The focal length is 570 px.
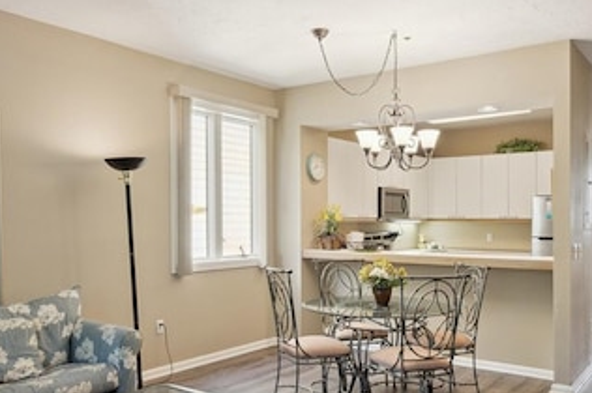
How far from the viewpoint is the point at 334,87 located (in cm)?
578

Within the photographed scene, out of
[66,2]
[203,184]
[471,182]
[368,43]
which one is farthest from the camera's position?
[471,182]

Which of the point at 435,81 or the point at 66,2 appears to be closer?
the point at 66,2

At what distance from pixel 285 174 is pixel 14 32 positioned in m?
2.91

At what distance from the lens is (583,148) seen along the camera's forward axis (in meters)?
4.85

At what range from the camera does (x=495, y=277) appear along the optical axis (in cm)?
521

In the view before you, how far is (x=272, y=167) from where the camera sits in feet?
19.9

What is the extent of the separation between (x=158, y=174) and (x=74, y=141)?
31.7 inches

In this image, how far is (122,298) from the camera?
455 cm

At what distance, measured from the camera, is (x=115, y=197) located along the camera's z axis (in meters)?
4.58

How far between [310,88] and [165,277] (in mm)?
2465

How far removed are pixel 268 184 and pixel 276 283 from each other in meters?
1.86

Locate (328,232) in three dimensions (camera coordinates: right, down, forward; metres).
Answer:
(0.35, 0.40, 6.10)

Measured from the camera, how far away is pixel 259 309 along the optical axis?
5.85 m

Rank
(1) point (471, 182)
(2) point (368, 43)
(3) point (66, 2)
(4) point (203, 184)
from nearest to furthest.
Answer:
1. (3) point (66, 2)
2. (2) point (368, 43)
3. (4) point (203, 184)
4. (1) point (471, 182)

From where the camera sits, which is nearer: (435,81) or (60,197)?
(60,197)

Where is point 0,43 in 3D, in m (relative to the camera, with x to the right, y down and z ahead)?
(-1.98, -1.02, 3.90)

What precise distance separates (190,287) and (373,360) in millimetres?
1991

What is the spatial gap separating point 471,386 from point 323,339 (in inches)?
55.5

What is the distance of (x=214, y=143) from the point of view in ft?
18.2

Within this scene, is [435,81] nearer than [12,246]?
No

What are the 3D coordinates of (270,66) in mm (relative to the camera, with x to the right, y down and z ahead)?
(-231, -1181, 5285)

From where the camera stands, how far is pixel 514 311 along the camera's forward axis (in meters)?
5.05
